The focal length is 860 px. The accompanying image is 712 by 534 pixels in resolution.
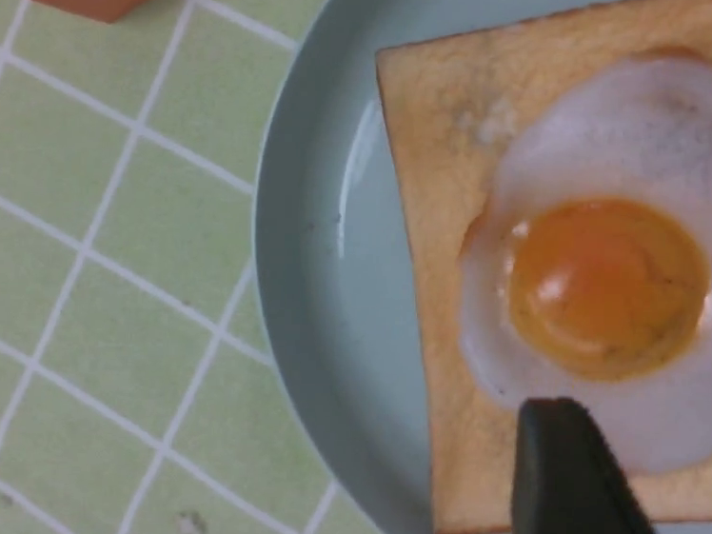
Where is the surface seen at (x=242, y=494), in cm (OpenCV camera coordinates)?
(-3.2, 6.4, 24.4)

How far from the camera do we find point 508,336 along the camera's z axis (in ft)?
0.637

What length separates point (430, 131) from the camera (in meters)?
0.204

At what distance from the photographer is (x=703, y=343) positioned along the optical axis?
7.12 inches

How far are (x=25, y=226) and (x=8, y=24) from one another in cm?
6.0

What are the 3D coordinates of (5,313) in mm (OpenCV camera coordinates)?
(-107, 14, 261)

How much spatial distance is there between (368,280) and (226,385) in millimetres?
53

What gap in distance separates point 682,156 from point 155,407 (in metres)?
0.156

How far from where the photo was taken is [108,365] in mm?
252

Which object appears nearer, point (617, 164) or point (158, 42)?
point (617, 164)

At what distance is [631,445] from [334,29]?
0.118 metres

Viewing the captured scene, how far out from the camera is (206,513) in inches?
9.75

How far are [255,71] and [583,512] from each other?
0.562 feet

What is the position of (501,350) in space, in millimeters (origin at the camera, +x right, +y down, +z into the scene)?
(33, 19, 196)

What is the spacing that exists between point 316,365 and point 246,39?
9.0cm

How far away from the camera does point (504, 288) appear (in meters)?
0.193

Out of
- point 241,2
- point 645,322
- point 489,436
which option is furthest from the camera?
point 241,2

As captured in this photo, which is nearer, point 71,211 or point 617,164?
point 617,164

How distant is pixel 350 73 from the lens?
220mm

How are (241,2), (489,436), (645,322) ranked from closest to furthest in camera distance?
(645,322) < (489,436) < (241,2)

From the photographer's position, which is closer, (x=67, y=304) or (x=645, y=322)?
(x=645, y=322)

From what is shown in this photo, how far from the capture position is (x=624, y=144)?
18.5 cm

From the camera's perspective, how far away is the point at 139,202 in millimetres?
245
